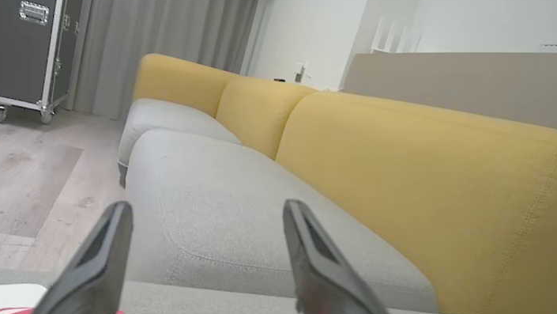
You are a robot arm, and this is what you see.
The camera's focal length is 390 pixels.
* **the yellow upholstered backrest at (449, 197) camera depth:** 88.6 centimetres.
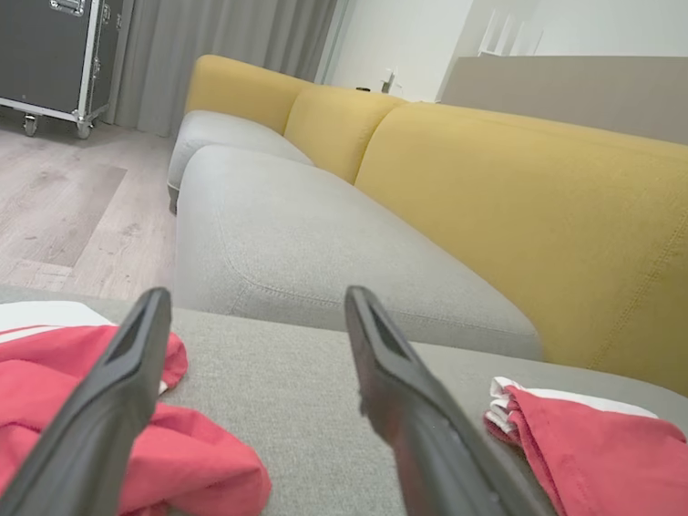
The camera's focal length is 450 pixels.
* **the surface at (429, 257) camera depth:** 88.4 centimetres.
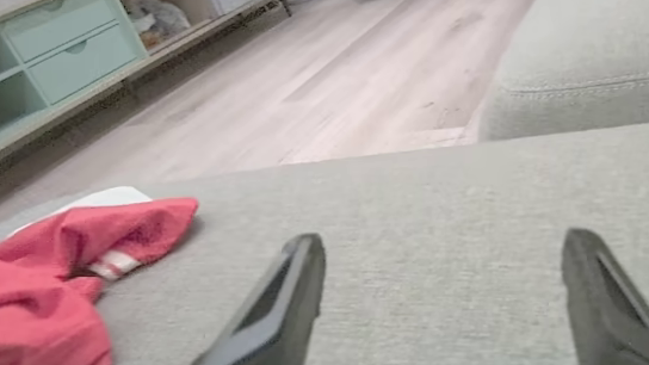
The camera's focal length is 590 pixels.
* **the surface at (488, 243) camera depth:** 23.4 centimetres.
